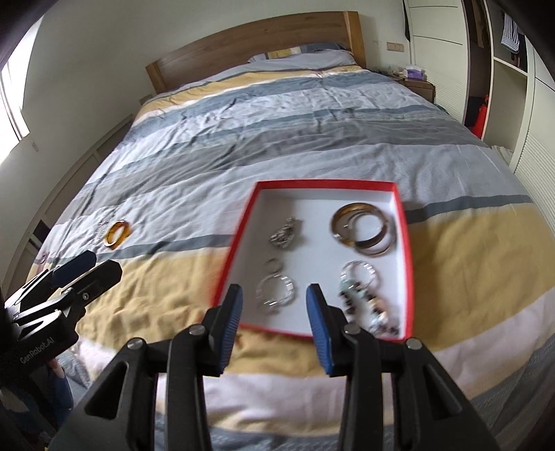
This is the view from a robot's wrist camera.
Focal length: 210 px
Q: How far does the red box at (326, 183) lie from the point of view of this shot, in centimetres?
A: 29.0 cm
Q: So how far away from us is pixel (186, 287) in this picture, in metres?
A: 0.266 m
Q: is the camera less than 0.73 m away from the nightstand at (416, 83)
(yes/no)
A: no
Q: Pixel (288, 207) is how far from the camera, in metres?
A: 0.320 m
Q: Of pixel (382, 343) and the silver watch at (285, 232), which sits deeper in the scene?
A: the silver watch at (285, 232)
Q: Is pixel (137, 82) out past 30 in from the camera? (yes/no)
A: yes
